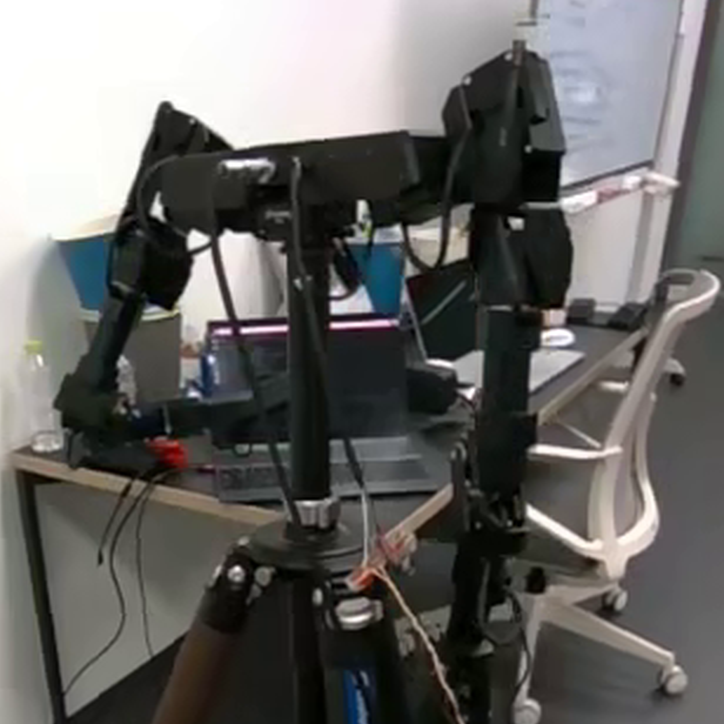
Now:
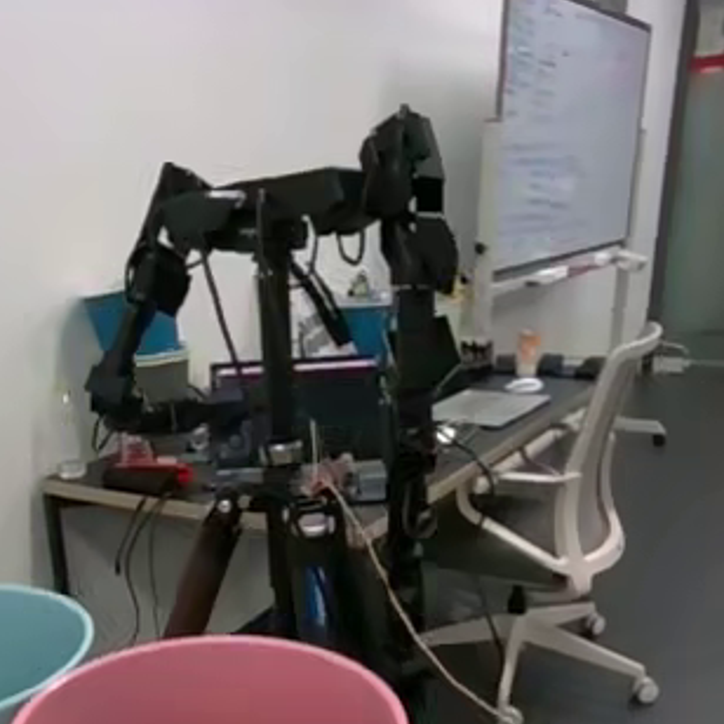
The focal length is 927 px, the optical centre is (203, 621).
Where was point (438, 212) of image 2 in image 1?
[553, 201]
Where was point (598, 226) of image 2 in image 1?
[627, 145]
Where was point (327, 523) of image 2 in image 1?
[373, 610]
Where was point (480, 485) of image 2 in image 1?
hidden
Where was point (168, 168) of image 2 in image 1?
[164, 110]
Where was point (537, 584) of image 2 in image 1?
[564, 567]
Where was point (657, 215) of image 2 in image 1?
[682, 130]
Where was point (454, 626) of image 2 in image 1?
hidden
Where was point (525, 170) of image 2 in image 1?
[557, 84]
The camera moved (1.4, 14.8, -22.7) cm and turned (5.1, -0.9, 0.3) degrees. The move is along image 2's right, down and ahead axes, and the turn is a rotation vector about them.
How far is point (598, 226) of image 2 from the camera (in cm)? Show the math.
In image 1: (627, 145)
Lens distortion: too large to triangulate
Depth by eye: about 395.5 cm
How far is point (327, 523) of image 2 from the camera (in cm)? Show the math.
In image 1: (373, 610)
Lens distortion: small
Corrected for the turn = (373, 610) rotated by (-5.1, 0.9, -0.3) degrees = (389, 692)
Disparity in y = 692 - 523 = 169 px
Pixels from centre = 692 - 621 = 71 px
Depth = (focal length * move down - pixels from centre * move ahead) / disparity = (927 * 14.8 - 71 * (-22.7)) / 169 = (13719.6 - (-1611.7)) / 169 = 15331.3 / 169 = 90.7 cm
